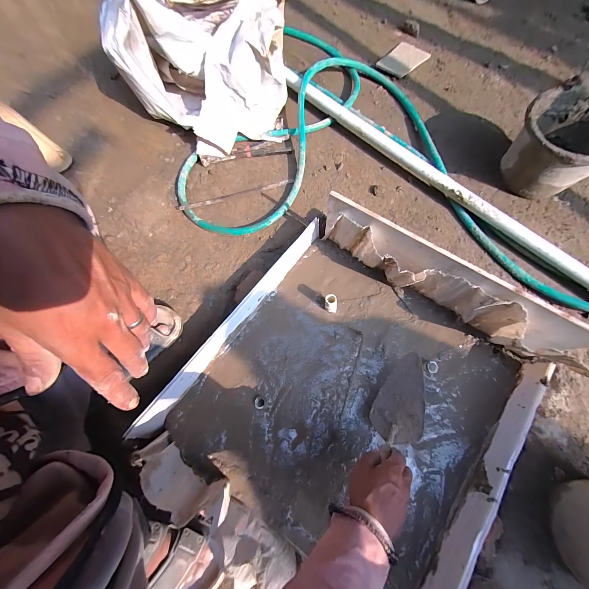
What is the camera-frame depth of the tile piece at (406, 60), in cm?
81.4
